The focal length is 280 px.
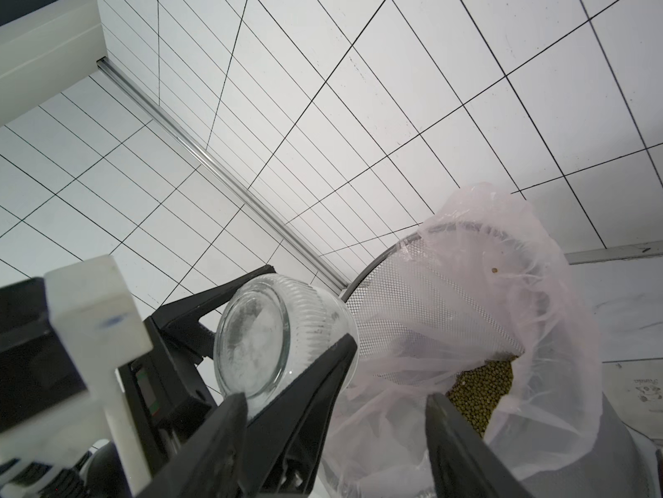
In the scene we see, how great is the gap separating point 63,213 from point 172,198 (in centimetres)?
23.5

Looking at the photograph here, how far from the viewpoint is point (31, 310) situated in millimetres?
86

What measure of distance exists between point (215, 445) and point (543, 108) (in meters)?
0.447

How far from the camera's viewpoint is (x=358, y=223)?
0.721 m

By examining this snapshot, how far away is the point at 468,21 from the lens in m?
0.318

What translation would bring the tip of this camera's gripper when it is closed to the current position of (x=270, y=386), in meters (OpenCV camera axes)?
(-0.035, 0.019, 0.058)

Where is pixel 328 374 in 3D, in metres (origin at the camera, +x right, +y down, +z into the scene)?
(-0.002, 0.063, 0.150)

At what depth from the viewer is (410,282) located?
339 mm

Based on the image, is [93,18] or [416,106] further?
[93,18]

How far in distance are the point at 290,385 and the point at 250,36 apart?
0.548 m

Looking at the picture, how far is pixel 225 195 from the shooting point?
34.87 inches

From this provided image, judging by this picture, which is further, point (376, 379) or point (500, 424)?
point (376, 379)

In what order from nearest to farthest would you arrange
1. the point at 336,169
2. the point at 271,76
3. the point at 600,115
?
1. the point at 600,115
2. the point at 271,76
3. the point at 336,169

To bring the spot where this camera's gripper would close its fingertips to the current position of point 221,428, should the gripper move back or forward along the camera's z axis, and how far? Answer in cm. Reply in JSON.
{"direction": "back", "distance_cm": 1.9}

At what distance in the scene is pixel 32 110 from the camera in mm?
680

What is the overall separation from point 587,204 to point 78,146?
1077 millimetres

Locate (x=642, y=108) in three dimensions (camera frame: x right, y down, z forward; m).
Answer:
(0.334, -0.140, 0.294)

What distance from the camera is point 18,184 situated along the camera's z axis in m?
0.644

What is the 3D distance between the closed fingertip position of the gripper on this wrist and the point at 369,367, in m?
0.255

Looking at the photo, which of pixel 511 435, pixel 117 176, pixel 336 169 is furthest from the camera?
pixel 117 176

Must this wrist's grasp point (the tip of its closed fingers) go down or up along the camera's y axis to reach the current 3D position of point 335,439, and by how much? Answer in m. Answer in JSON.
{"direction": "down", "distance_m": 0.102}

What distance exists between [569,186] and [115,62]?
1.072 m

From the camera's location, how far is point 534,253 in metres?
0.181

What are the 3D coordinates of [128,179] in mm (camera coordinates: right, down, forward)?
(-549, -176, 759)

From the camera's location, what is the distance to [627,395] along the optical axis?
30.9 cm

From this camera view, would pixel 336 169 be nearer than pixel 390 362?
No

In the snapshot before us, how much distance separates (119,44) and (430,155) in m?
0.802
